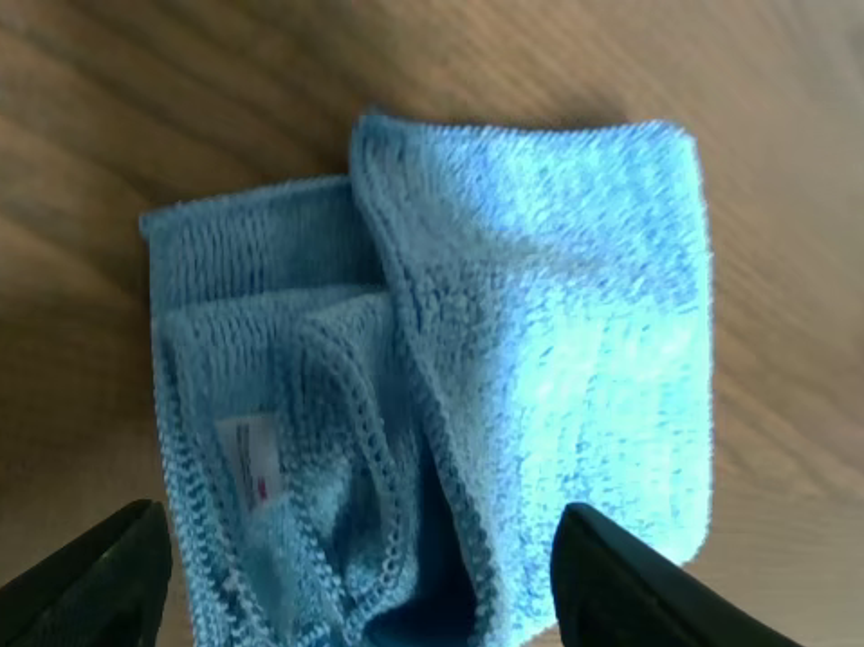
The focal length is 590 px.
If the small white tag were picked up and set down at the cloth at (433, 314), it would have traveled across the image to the right.
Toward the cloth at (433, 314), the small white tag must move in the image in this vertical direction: up.
